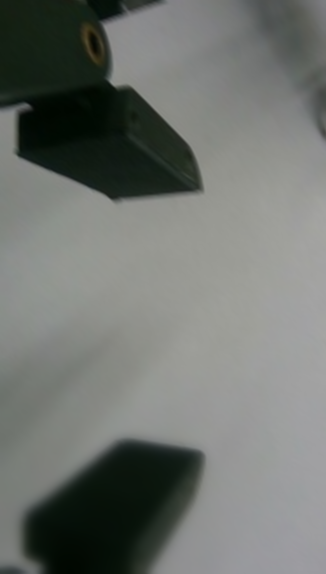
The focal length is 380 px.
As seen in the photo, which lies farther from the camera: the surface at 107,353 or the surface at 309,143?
the surface at 309,143
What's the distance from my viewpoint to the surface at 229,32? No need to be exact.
304 mm
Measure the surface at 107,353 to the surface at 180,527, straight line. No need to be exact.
82 mm
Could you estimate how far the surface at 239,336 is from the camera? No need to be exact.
215 mm
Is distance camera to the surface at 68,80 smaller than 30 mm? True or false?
false
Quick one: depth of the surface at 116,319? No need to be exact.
173 mm
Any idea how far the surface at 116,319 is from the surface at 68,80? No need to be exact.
119 mm
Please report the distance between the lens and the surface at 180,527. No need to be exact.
162 mm
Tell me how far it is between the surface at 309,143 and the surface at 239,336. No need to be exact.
206 mm
